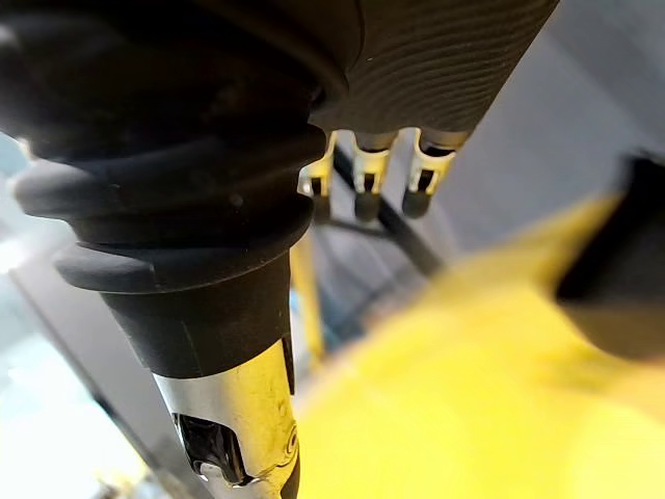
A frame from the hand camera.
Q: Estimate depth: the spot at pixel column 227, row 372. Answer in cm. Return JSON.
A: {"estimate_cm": 7.1}
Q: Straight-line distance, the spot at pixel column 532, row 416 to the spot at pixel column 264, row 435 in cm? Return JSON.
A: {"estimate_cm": 16.2}
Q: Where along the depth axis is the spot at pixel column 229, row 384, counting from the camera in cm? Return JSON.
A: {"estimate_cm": 7.3}
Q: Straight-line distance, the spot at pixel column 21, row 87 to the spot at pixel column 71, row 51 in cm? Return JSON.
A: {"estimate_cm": 0.9}
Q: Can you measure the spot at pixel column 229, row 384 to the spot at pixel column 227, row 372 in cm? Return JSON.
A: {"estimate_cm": 0.4}
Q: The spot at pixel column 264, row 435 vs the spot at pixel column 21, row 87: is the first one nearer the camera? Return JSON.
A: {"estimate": false}
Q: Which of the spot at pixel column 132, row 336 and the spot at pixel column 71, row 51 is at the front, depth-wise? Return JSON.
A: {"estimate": "spot at pixel column 71, row 51"}
